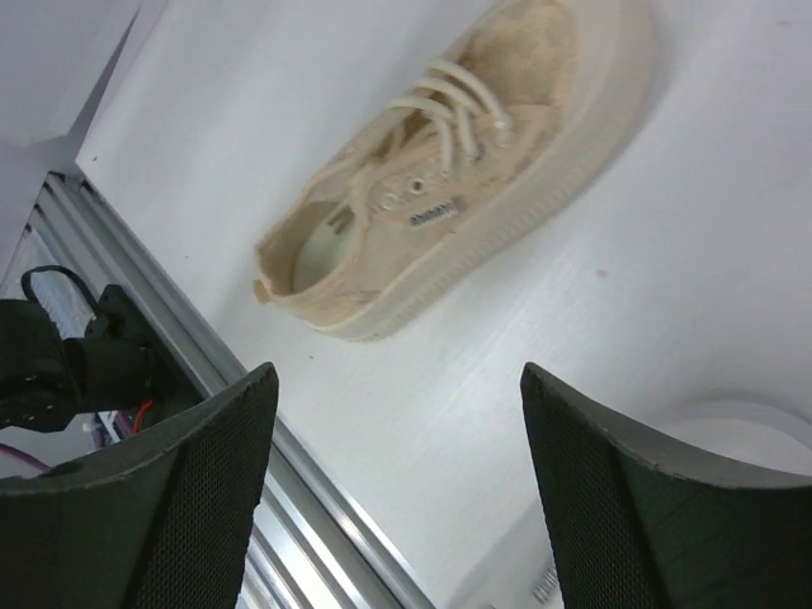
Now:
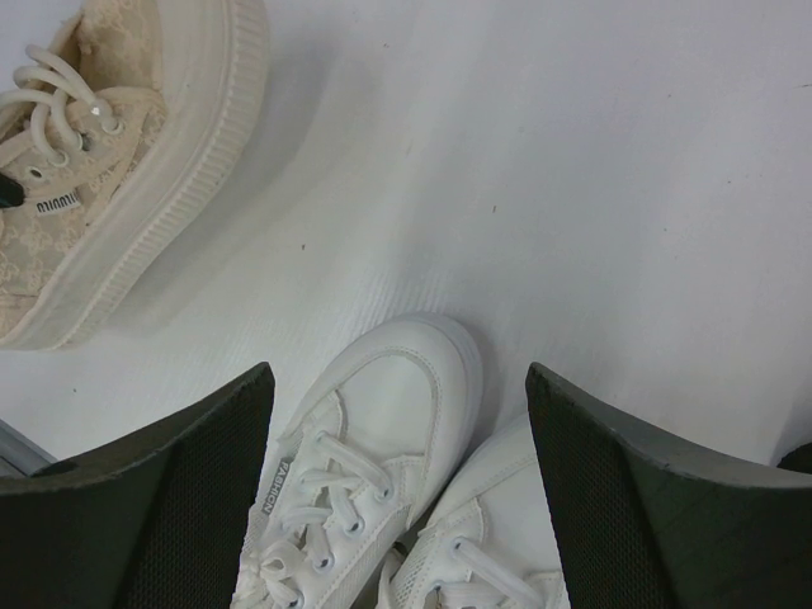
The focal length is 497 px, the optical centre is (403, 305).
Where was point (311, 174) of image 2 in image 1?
[631, 185]
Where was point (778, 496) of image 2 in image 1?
on the gripper
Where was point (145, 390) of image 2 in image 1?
[383, 378]
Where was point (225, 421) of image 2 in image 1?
on the gripper
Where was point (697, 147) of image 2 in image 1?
out of view
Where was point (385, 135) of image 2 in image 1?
[753, 152]
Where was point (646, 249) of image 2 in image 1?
out of view
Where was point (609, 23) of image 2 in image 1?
out of view
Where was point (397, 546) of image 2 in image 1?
out of view
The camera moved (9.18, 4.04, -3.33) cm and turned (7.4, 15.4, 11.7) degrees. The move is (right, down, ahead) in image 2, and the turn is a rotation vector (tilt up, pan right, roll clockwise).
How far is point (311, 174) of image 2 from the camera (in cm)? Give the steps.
Match in image 1: (631, 185)
Lens distortion: small
With the camera's turn undone = (631, 185) rotated by (-7.4, -15.4, -11.7) degrees = (462, 231)
Disparity in x = 462 - 311 = 151 px
Pixels from centre = 462 - 403 = 59 px
Depth = (focal length * move right - pixels from centre * move ahead) / disparity = (497 * 9.18 - 59 * (-3.33)) / 151 = (4562.46 - (-196.47)) / 151 = 4758.93 / 151 = 31.5 cm
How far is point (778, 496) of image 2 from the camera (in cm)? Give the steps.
Match in image 1: it moves with the camera, so can't triangulate
Depth ≈ 4.8 cm
